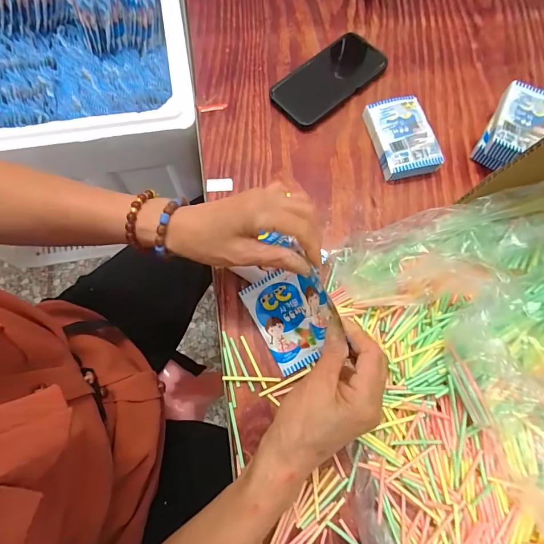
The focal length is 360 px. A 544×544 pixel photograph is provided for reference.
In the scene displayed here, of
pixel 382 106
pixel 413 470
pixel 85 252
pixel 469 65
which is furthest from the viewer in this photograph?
pixel 85 252

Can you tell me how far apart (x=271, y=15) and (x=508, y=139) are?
387 mm

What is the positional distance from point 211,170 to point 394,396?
1.125 feet

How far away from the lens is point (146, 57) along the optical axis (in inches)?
25.54

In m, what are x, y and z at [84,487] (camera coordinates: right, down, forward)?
(-0.149, 0.171, 0.286)

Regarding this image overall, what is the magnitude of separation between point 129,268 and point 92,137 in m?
0.21

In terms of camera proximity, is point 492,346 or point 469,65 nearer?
point 492,346

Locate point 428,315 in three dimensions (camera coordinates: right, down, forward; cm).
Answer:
(16.9, 4.6, 38.7)

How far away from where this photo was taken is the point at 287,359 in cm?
38.8

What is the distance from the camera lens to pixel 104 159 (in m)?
0.51

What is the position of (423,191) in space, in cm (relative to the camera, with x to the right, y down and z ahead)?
(19.5, -10.4, 46.0)

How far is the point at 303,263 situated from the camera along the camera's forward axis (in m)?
0.30

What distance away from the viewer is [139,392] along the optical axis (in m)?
0.40

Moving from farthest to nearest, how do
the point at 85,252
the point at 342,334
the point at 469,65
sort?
the point at 85,252 → the point at 469,65 → the point at 342,334

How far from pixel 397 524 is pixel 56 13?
896 mm

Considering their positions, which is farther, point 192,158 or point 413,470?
point 192,158

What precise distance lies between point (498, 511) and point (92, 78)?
826 millimetres

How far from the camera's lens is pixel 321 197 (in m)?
0.45

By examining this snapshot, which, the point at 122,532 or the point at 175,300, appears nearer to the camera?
the point at 122,532

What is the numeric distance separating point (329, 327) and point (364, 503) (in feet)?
0.61

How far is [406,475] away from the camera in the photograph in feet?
1.15

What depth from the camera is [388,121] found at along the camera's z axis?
460 mm

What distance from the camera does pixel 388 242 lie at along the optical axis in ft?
1.23
